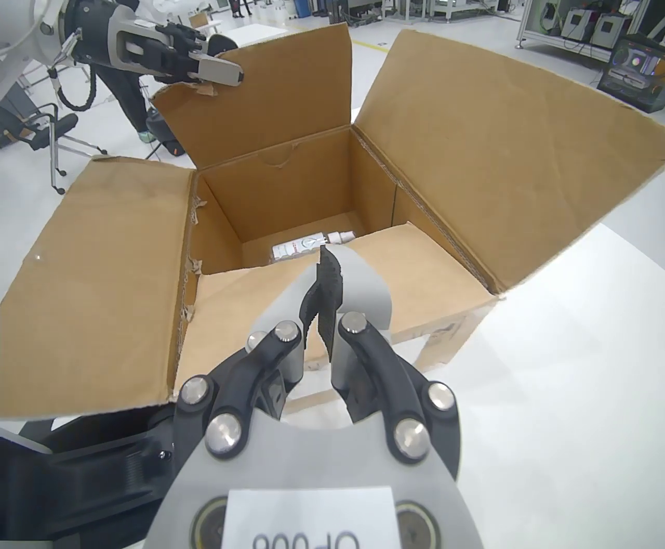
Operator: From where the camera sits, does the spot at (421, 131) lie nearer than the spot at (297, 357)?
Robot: no
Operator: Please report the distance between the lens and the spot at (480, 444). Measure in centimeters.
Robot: about 23.9 centimeters
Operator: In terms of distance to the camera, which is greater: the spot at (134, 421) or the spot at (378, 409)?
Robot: the spot at (134, 421)
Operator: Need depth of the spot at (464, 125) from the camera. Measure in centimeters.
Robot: about 19.4 centimeters
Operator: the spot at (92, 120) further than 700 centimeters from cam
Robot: no
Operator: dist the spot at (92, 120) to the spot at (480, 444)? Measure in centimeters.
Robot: about 444.4 centimeters
